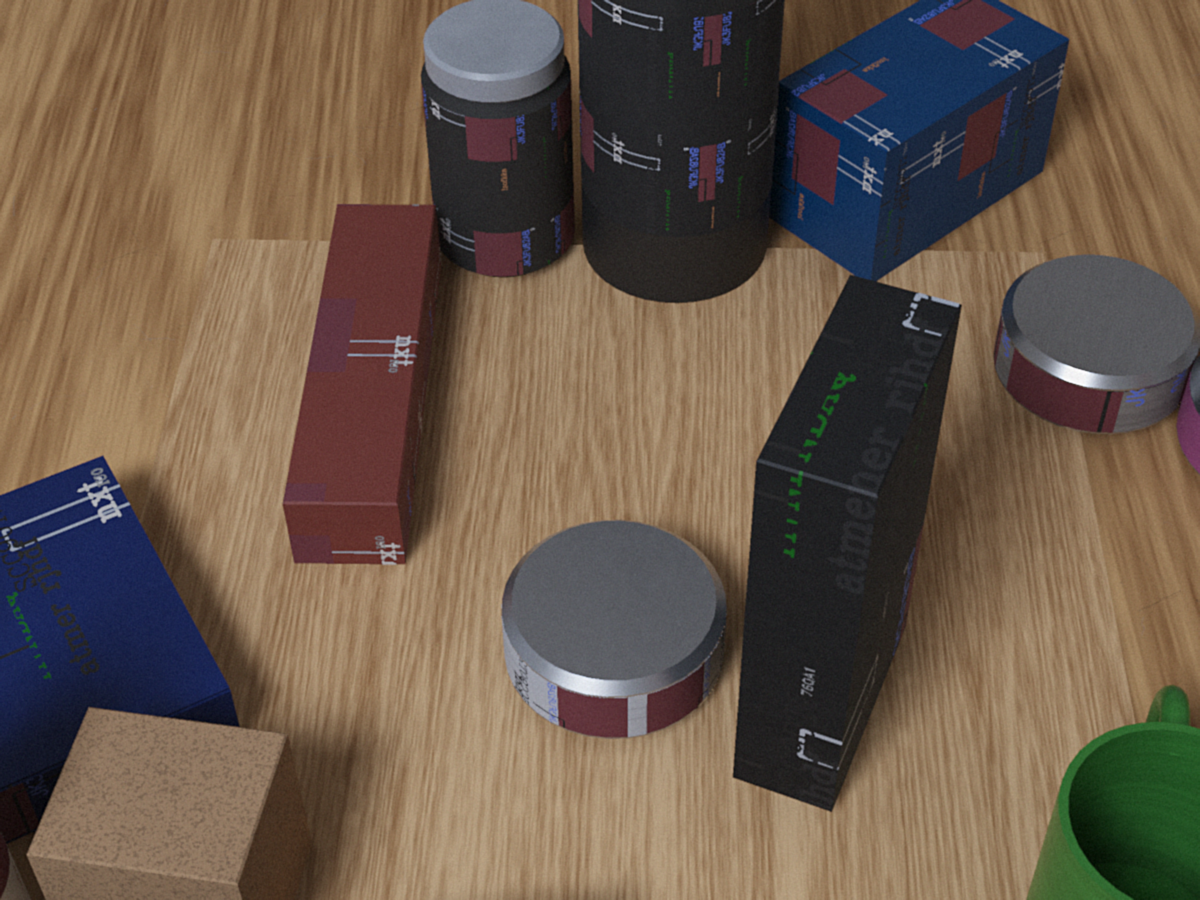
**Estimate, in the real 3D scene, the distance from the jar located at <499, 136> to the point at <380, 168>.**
14.3 cm

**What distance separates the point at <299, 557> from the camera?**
77.3 cm

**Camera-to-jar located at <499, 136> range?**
82.8 cm

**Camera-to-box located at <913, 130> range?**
84.0 cm

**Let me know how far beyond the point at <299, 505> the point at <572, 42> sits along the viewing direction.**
27.7 cm

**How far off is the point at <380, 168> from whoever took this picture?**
95.5 cm

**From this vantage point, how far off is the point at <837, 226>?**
88.4 cm

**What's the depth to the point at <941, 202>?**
89.0 cm

